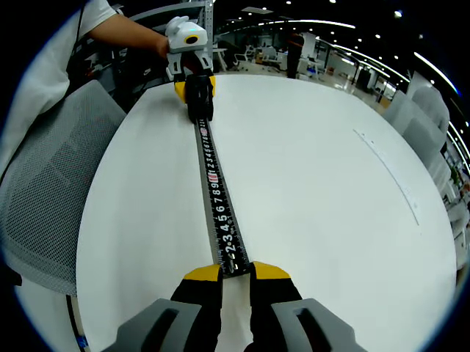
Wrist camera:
Q: Jaw opening for the tape measure at (224, 231) in centimeters?
A: 2.6 cm
Q: The tape measure at (224, 231) — depth in centimeters?
A: 13.8 cm
